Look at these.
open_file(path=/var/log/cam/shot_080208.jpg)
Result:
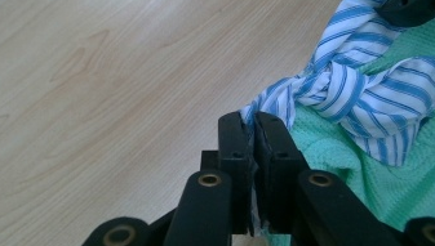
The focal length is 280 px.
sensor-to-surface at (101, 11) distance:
24.0 cm.
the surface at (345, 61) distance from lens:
11.6 cm.
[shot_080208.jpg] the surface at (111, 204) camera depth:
17.7 cm.
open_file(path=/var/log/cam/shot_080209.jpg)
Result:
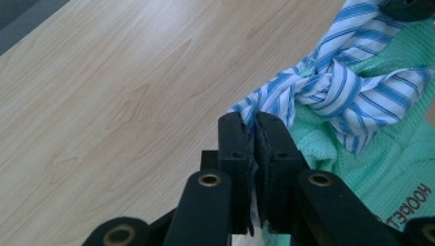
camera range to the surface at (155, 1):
34.6 cm.
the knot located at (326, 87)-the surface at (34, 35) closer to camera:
The knot located at (326, 87).
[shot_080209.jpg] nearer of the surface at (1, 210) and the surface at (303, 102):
The surface at (303, 102).
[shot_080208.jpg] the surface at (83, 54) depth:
22.3 cm.
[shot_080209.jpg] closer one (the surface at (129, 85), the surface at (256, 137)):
The surface at (256, 137).
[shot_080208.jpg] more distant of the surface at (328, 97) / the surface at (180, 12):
The surface at (180, 12).
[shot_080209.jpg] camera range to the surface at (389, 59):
11.8 cm.
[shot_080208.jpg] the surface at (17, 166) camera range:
18.9 cm.
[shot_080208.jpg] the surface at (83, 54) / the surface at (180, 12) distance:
8.6 cm.
